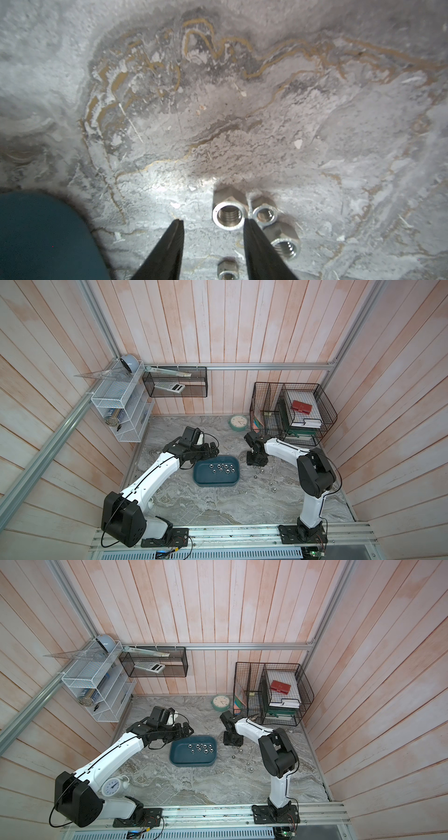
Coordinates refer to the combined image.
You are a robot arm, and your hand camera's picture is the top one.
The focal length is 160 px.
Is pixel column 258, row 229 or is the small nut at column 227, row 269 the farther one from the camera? The small nut at column 227, row 269
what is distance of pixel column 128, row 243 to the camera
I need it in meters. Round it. 0.13 meters
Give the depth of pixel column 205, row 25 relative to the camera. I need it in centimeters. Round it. 8 centimeters
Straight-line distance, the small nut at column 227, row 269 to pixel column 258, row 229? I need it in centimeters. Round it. 7 centimeters
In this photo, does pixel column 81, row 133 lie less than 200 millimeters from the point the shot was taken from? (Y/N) Y
